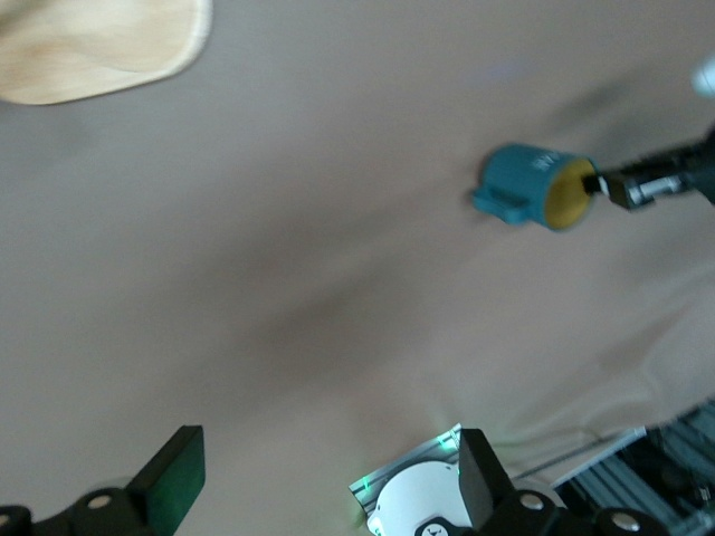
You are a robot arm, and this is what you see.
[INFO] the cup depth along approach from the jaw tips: 11.3 inches.
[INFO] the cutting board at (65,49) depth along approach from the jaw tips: 8.6 inches.
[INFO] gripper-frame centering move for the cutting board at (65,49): 9.4 inches left and 9.1 inches up.
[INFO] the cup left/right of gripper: Right.
